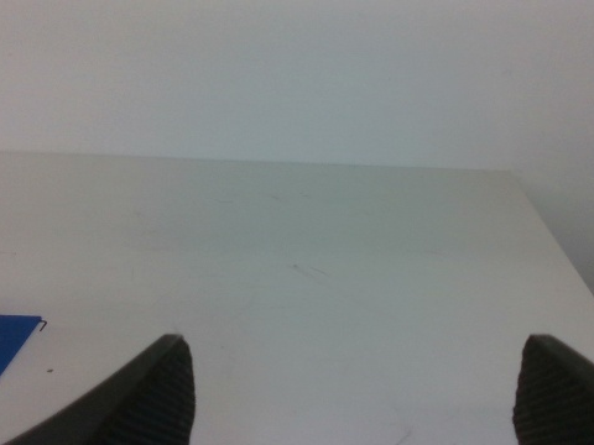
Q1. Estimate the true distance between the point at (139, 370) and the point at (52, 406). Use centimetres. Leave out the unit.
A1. 26.9

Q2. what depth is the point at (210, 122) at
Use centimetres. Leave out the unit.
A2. 64.4

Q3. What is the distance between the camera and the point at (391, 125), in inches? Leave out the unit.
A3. 25.0

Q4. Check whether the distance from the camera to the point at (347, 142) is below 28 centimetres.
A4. No.

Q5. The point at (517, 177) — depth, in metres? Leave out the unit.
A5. 0.658

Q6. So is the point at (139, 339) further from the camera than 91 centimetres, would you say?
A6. No.

